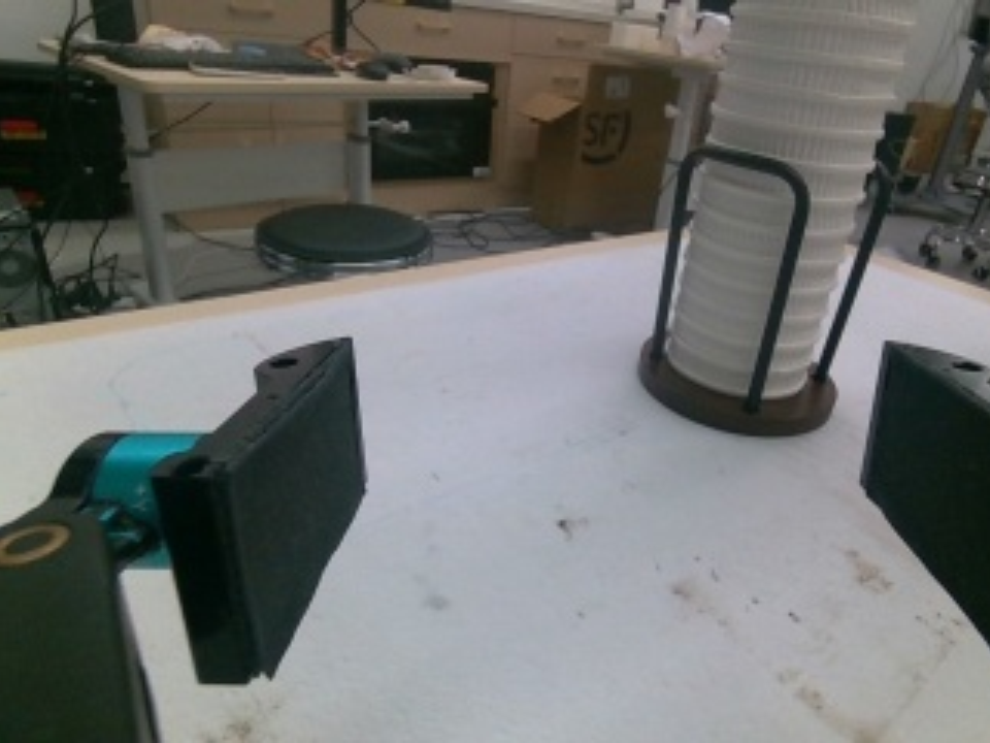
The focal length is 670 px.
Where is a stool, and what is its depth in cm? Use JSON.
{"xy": [320, 239], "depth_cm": 117.5}
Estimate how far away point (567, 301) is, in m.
0.465
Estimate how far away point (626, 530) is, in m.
0.262
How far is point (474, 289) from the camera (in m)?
0.465
